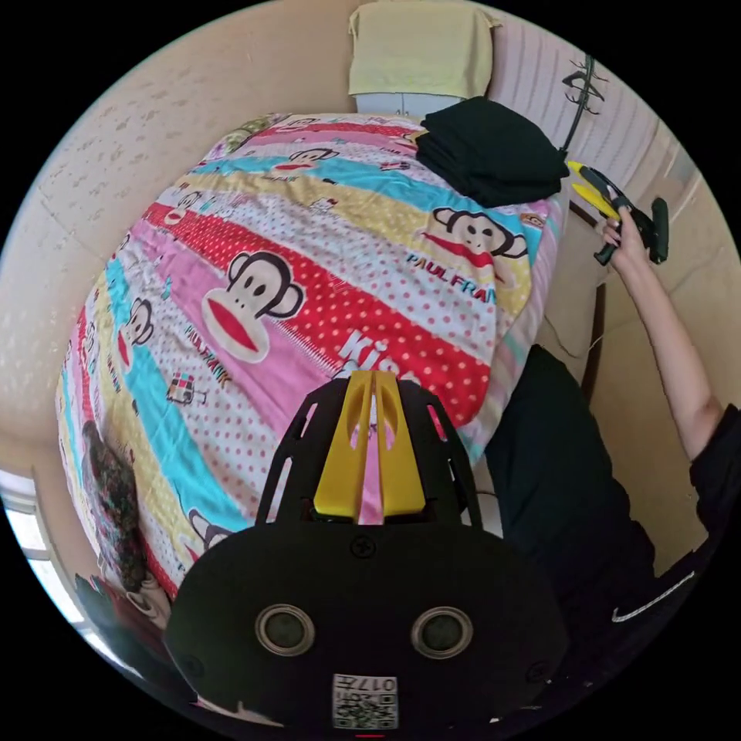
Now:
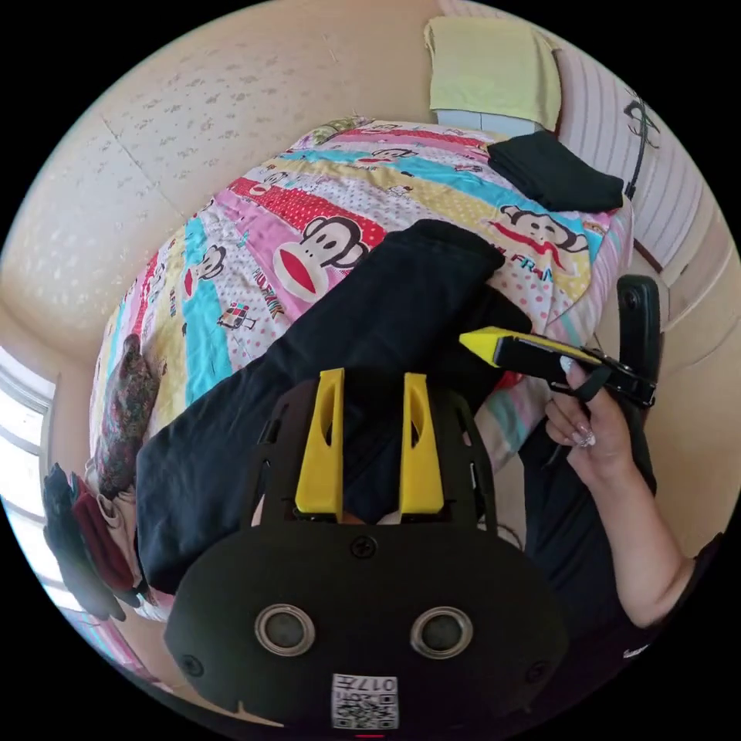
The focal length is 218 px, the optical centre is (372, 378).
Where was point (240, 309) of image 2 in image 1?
[185, 380]
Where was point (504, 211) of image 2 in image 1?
[438, 217]
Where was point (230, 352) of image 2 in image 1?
[191, 432]
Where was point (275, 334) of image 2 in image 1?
[230, 407]
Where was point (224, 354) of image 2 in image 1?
[186, 436]
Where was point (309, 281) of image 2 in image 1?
[247, 338]
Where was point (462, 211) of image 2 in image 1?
[394, 223]
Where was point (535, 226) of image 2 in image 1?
[471, 230]
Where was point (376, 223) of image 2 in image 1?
[304, 255]
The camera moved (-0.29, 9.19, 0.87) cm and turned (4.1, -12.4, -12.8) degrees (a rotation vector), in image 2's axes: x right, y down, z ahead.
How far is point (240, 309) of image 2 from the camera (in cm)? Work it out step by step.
In image 1: (185, 380)
Lens distortion: too large to triangulate
Depth ≈ 35.7 cm
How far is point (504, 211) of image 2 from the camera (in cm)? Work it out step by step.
In image 1: (438, 217)
Lens distortion: too large to triangulate
Depth ≈ 31.2 cm
